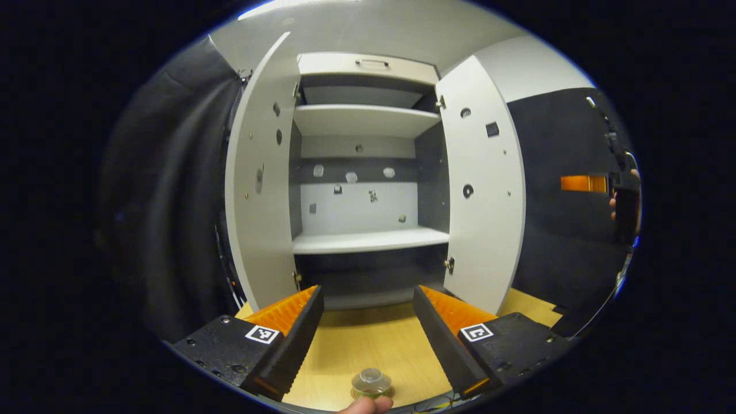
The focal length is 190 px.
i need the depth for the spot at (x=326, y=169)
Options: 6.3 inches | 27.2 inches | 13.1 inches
27.2 inches
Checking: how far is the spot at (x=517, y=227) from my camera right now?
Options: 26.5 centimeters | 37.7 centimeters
26.5 centimeters
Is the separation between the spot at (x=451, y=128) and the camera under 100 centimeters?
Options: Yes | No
Yes
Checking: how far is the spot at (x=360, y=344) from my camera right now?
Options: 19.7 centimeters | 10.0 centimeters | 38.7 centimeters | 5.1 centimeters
38.7 centimeters
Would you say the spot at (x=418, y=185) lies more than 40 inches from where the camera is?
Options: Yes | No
No
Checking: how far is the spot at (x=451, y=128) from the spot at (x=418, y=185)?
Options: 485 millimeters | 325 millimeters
325 millimeters
